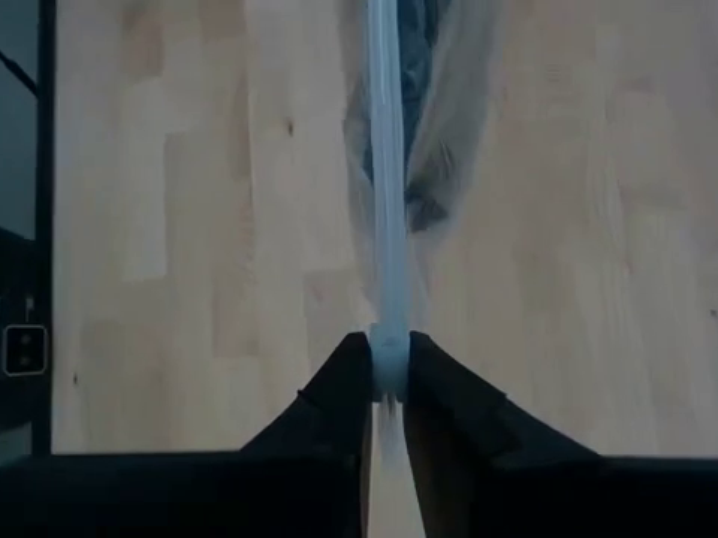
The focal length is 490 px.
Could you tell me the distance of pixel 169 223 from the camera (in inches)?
17.34

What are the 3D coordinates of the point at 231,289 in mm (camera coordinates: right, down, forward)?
(-114, 18, 424)

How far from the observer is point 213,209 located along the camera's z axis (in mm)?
436

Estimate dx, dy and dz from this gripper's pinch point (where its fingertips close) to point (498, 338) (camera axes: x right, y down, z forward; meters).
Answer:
(0.104, 0.036, 0.277)

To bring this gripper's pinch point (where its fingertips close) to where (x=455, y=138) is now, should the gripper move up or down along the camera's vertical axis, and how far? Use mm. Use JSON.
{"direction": "up", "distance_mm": 129}

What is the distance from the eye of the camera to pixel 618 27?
0.403 metres

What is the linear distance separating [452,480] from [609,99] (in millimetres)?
413

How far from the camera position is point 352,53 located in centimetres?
43.4

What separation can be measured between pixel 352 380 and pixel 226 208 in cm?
38.2

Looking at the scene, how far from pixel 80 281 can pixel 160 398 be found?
0.454 ft

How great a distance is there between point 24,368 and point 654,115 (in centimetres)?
56.5

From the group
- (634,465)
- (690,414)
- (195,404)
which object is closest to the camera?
(634,465)

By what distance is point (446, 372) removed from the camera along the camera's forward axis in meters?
0.084

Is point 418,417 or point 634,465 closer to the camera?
point 634,465

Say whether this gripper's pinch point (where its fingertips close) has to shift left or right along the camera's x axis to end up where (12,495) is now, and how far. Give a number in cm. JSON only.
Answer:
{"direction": "left", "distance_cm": 3.1}

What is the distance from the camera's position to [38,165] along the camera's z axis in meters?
0.469

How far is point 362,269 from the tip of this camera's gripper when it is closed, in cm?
30.0

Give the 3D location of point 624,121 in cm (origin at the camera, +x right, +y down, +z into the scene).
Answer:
(21.1, -11.8, 39.3)

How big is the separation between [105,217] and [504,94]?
37.9 centimetres

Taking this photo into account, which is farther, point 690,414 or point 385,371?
point 690,414

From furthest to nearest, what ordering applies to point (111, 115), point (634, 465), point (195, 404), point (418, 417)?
point (111, 115) > point (195, 404) > point (418, 417) > point (634, 465)

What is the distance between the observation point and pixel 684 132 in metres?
0.386

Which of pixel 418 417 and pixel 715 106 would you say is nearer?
pixel 418 417

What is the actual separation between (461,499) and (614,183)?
0.385 m

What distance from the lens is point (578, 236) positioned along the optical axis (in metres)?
0.387

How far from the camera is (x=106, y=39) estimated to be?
18.70 inches

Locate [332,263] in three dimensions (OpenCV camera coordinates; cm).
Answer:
(-2.3, -0.4, 41.4)
